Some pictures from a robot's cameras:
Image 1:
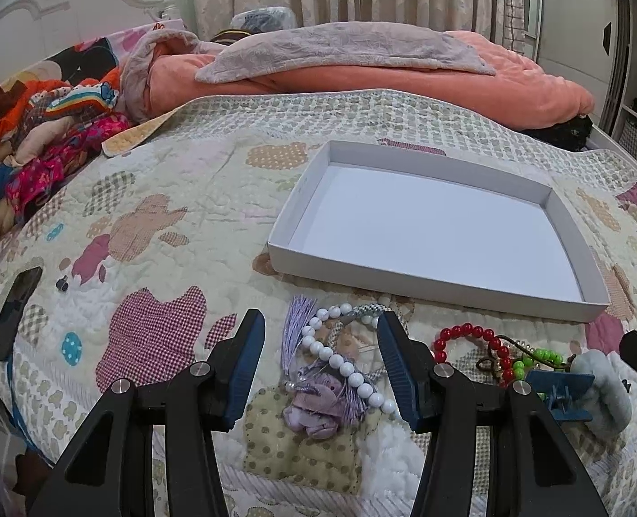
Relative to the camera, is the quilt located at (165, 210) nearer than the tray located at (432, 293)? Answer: Nope.
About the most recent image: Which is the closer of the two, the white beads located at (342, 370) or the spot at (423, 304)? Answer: The white beads located at (342, 370).
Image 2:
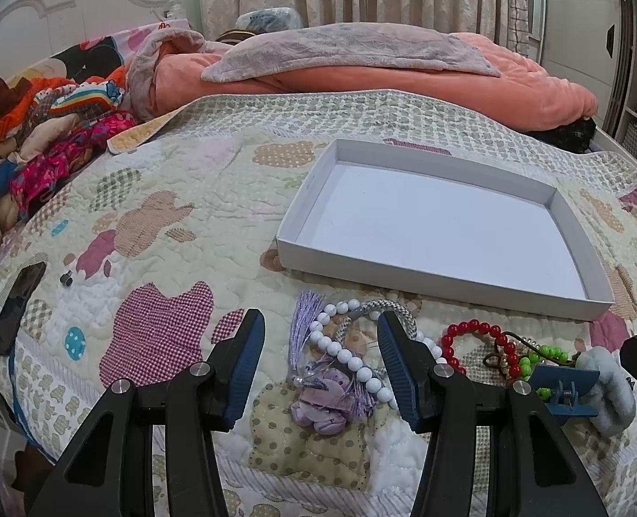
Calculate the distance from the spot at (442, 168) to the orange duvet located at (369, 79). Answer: 33.4 centimeters.
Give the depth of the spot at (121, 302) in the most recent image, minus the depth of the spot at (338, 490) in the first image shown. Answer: 9.8 centimeters.
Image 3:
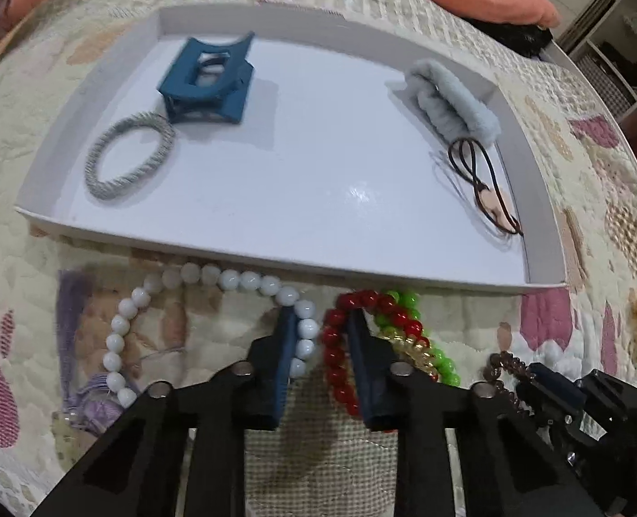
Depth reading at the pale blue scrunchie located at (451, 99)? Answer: 15.8 centimeters.
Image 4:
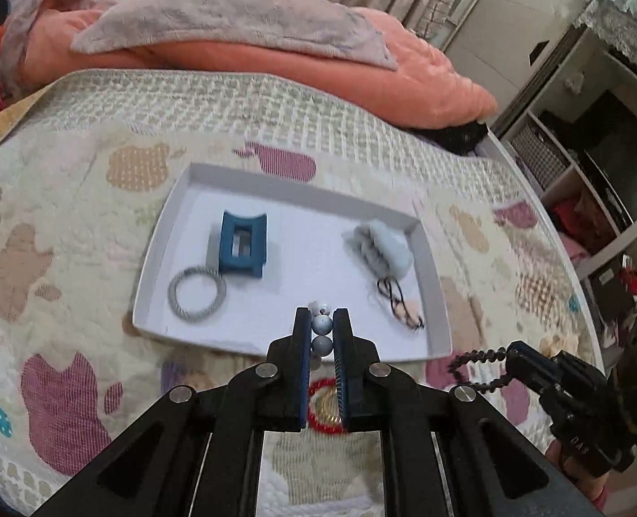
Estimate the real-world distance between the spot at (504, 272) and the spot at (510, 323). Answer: 12.5 centimeters.
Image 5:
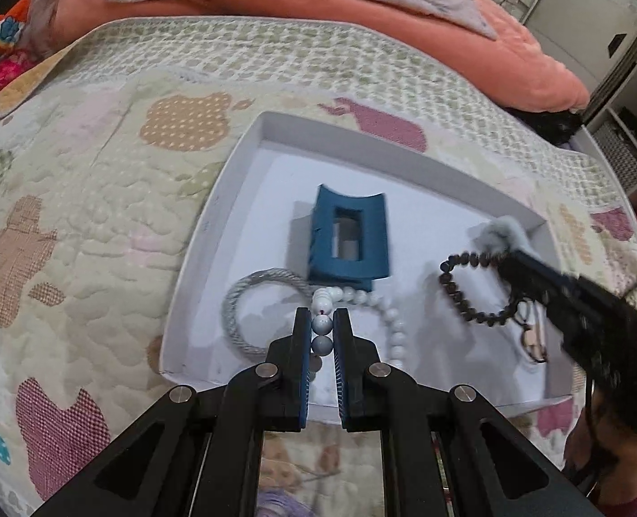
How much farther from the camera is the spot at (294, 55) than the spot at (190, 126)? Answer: 10.6 centimeters.
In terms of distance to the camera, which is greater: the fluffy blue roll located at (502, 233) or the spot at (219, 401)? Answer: The fluffy blue roll located at (502, 233).
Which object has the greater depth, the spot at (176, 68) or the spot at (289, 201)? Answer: The spot at (176, 68).
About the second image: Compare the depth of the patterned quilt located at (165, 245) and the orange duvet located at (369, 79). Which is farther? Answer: The orange duvet.
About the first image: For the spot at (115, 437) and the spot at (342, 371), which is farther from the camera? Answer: The spot at (342, 371).
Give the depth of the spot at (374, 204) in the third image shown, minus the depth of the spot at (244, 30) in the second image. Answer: -116.2 centimeters.
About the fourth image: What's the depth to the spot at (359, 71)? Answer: 50.5 centimeters.
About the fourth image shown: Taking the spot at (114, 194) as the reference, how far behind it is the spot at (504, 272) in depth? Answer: 20.1 centimeters.
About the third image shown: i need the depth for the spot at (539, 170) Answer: 16.5 centimeters.
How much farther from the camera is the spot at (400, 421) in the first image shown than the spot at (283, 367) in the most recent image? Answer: 6.7 centimeters.
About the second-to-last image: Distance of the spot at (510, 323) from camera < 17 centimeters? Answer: Nope.
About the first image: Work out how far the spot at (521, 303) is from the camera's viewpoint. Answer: 18.1 centimeters.
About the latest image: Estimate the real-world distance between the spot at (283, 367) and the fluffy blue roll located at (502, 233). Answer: 22.6 centimeters.
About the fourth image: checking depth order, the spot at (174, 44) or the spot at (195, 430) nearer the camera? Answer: The spot at (195, 430).
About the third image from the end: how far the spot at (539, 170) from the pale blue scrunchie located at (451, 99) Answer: 9.6 centimeters.
